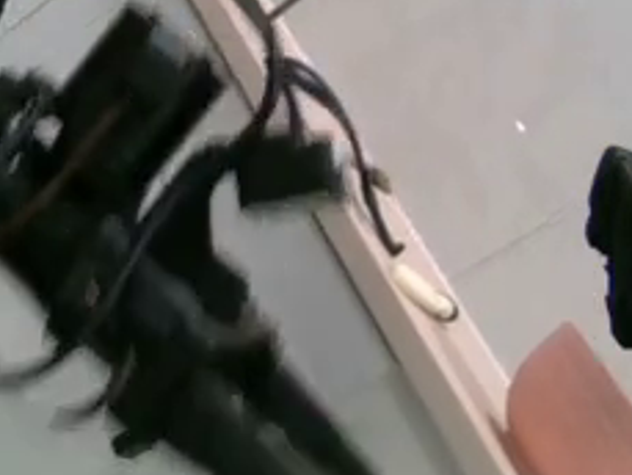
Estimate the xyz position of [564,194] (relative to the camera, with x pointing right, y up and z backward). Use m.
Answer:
(0.290, 0.053, -1.137)

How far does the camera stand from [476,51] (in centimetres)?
122.8

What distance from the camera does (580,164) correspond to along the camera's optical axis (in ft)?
3.73

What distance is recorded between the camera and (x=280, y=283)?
0.56 metres

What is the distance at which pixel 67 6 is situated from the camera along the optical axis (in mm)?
695

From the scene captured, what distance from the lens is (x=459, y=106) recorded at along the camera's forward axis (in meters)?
1.22

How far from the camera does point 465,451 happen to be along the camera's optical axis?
479 mm

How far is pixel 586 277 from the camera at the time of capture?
108.9cm

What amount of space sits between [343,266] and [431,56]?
767mm

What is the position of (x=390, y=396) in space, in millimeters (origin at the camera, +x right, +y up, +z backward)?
(37, -87, -510)

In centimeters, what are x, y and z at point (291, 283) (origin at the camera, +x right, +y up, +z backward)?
(-1.9, -2.8, -55.2)

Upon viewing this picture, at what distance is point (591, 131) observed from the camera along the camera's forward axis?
1.14 metres

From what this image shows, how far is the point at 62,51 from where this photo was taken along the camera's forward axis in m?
0.68
